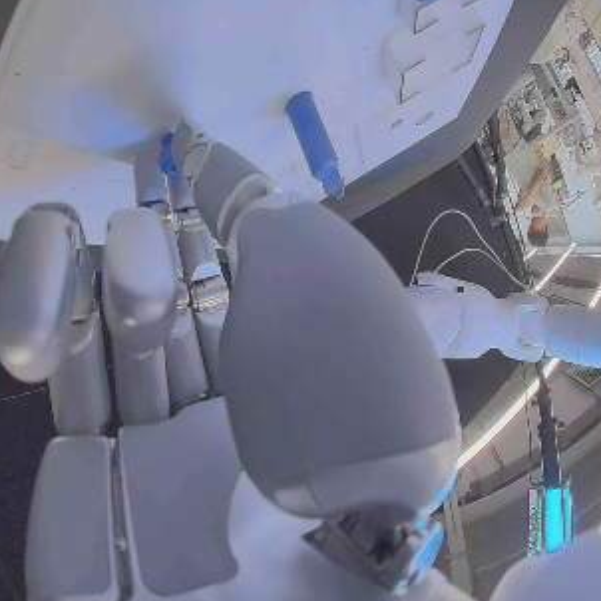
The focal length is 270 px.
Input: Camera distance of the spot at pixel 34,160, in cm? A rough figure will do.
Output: 8 cm
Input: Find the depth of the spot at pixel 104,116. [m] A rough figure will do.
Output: 0.09 m
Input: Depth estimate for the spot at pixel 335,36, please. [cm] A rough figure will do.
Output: 11 cm
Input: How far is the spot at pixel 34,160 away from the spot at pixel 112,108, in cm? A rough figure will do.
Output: 5 cm
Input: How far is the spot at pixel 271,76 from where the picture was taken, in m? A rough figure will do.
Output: 0.12 m
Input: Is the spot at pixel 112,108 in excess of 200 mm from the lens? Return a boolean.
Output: false
